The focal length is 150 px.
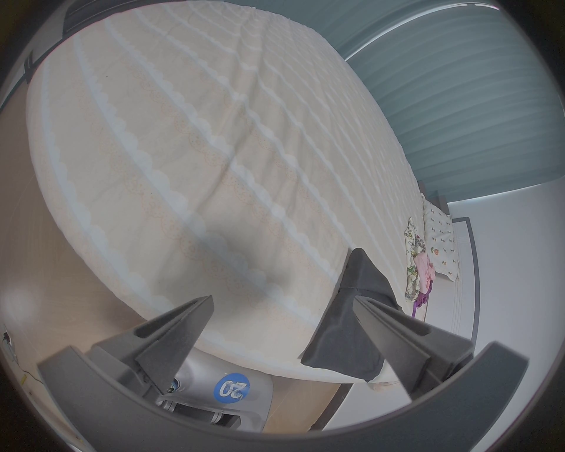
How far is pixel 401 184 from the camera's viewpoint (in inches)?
24.74

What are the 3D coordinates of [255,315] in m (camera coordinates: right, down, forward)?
(-0.028, 0.095, 0.149)

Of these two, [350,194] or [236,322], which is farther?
[350,194]

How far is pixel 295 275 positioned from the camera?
18.6 cm

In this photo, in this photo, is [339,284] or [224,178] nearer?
[224,178]

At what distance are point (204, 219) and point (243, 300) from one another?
0.294 ft

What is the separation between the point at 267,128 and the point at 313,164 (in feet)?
0.30

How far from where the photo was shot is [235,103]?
16.7 cm

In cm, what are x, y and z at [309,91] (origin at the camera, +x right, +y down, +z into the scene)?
(6.3, -30.9, 27.7)

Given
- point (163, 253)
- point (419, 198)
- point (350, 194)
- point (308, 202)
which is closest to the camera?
point (163, 253)

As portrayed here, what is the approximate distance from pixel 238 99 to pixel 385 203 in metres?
0.47

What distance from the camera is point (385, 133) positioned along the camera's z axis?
65.2 cm

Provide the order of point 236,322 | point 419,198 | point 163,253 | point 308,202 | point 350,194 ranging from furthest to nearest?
point 419,198
point 350,194
point 308,202
point 236,322
point 163,253

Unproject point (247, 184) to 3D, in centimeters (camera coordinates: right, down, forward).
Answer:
(-3.9, -4.7, 16.5)

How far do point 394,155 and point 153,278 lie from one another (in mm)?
1012

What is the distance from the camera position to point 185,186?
0.13 metres

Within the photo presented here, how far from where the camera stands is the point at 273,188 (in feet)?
0.61

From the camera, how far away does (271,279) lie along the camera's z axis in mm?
166

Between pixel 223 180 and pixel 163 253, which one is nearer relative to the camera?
pixel 163 253

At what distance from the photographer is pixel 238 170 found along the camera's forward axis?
161 mm

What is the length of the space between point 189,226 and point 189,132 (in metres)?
0.10

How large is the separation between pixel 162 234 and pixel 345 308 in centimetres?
24.6

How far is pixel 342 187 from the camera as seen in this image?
0.28m
